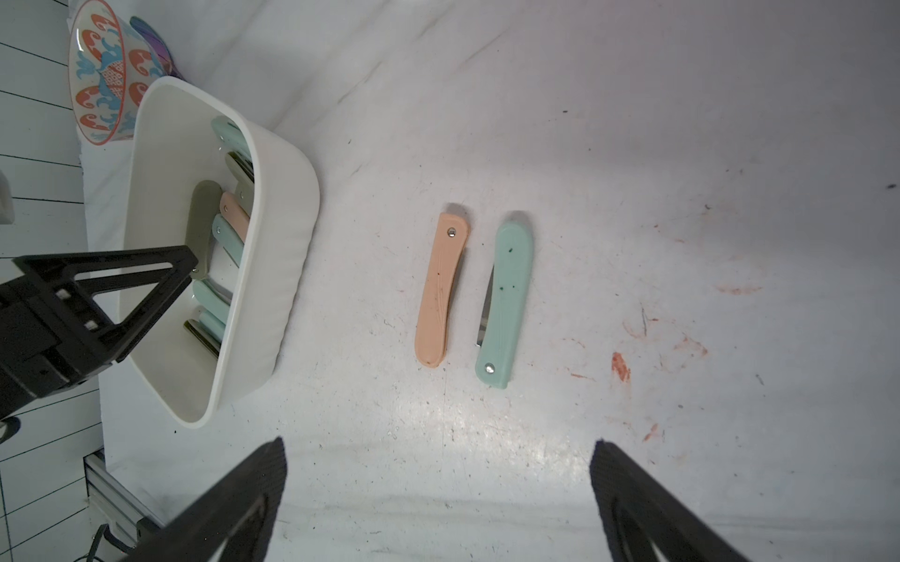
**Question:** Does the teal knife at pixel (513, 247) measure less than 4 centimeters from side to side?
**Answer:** Yep.

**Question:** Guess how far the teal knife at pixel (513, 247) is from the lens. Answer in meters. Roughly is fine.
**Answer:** 0.19 meters.

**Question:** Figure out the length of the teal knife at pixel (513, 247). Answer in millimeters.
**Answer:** 96 millimeters.

